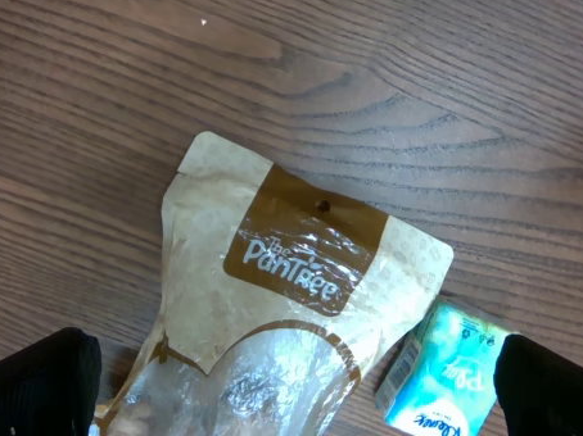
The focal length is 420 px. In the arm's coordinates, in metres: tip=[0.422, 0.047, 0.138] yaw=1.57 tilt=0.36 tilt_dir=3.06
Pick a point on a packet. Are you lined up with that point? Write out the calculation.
Packet: pixel (302, 277)
Where the gripper would land: (285, 248)
Offset right in the picture ≈ 0.009 m
Offset up in the picture ≈ -0.016 m
Picture right, in the arm's axes = (cos(yaw), sin(yaw)) = (cos(1.57), sin(1.57)) = (0.001, 1.000)
Picture up, in the arm's axes = (-sin(yaw), cos(yaw)) = (-1.000, 0.001)
Move = offset right × picture right + offset up × picture up = 0.009 × (0.001, 1.000) + (-0.016) × (-1.000, 0.001) = (0.016, 0.009) m
New position = tip + move = (0.422, 0.047) + (0.016, 0.009) = (0.438, 0.056) m
Distance to move = √(0.016² + 0.009²) = 0.018 m
Lined up (within 0.02 m)? 0.018 < 0.02, so yes
